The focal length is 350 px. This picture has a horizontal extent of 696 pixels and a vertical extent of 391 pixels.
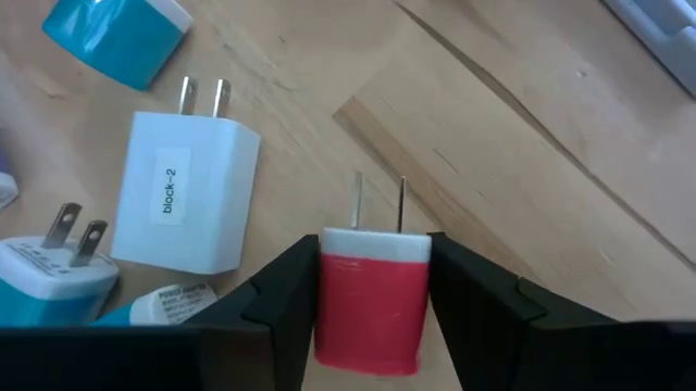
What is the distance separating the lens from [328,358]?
89 millimetres

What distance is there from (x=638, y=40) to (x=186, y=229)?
149mm

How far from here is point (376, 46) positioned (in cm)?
12.3

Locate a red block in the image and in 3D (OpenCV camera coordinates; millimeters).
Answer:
(370, 299), at (6, 26, 88)

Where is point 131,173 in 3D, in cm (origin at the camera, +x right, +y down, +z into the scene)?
(-6.5, -0.6, 10.7)

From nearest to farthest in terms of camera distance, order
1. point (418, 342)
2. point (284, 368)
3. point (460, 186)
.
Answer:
point (284, 368)
point (418, 342)
point (460, 186)

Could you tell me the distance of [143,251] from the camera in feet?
0.343

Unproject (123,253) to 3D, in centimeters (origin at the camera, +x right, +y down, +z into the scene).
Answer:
(-6.7, 1.8, 10.6)

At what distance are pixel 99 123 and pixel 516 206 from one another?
15.7 cm

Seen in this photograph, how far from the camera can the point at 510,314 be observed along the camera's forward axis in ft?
0.202

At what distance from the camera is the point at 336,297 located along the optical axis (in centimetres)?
8.9

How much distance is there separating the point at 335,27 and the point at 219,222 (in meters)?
0.079

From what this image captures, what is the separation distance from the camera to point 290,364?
72mm

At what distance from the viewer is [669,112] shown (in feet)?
0.347

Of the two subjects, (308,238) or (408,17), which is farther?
(408,17)

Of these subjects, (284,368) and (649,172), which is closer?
(284,368)

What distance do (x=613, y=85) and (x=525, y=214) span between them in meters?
0.049

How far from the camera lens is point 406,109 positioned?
0.119m
